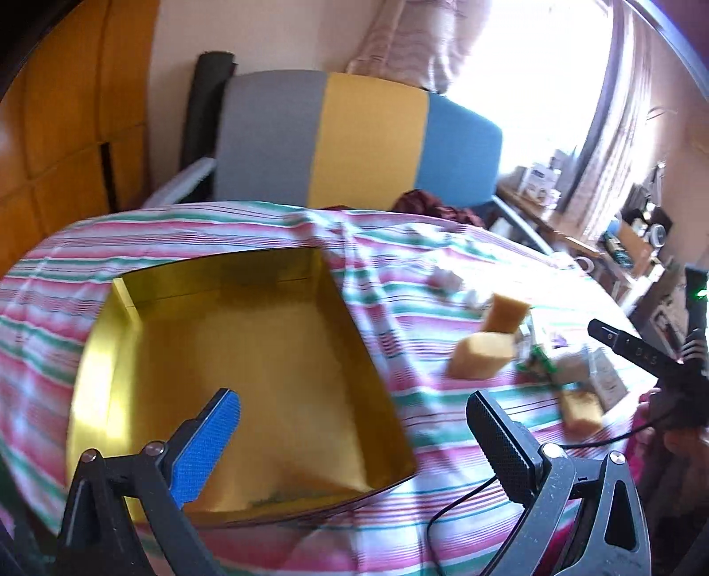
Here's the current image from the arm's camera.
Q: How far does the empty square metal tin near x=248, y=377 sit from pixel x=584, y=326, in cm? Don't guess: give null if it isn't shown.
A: Somewhere around 65.2 centimeters.
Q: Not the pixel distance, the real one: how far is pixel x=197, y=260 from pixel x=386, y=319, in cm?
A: That's roughly 23.8 centimeters.
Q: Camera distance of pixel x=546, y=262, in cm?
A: Somewhere near 62.5 centimeters.
